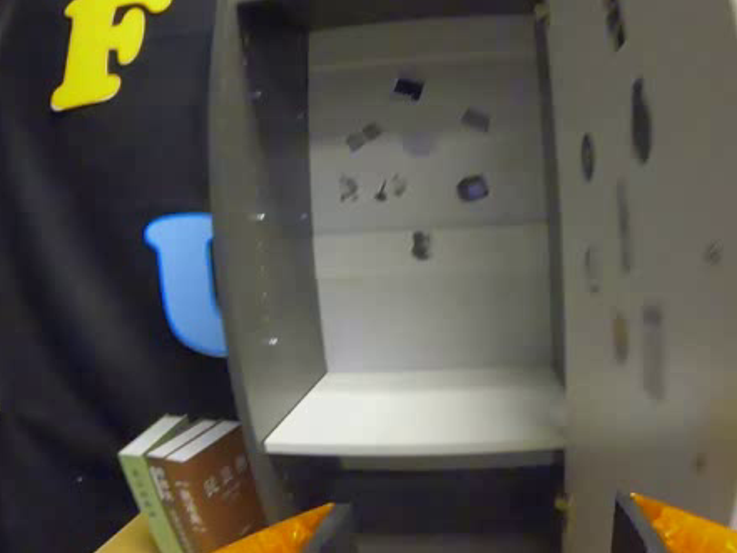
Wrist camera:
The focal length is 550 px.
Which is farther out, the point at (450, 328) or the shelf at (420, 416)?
Between the point at (450, 328) and the shelf at (420, 416), the object deeper in the scene is the point at (450, 328).
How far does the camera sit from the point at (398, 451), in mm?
From where the picture was taken, the point at (398, 451) is about 556 millimetres away.
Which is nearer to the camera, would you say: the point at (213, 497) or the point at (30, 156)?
Of the two, the point at (213, 497) and the point at (30, 156), the one nearest the camera is the point at (213, 497).
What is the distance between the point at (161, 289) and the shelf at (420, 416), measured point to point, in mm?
Going straight from the point at (161, 289) to the shelf at (420, 416) covers 656 millimetres.
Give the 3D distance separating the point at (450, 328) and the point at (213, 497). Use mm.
The real-world distance between the point at (450, 328) and the point at (213, 497) is approximately 462 millimetres.
